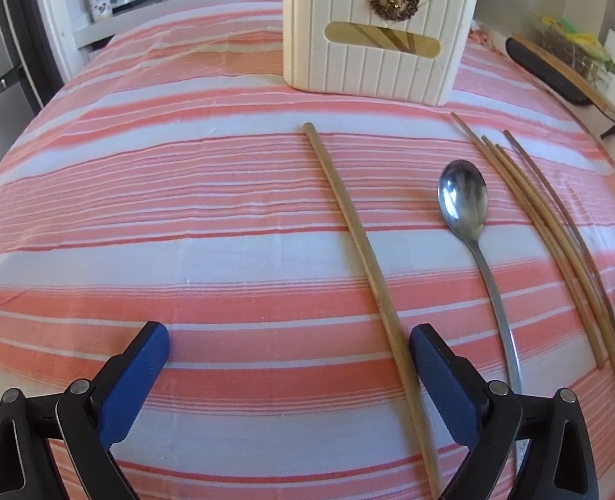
| the point at [299, 48] distance from lens | 0.188 m |
| distance from camera to the point at [181, 28] | 0.363 m |
| closer to camera (the point at [148, 134] vs the point at [508, 380]) | The point at [508, 380] |
| the point at [145, 305] depth (from camera) | 0.112 m |
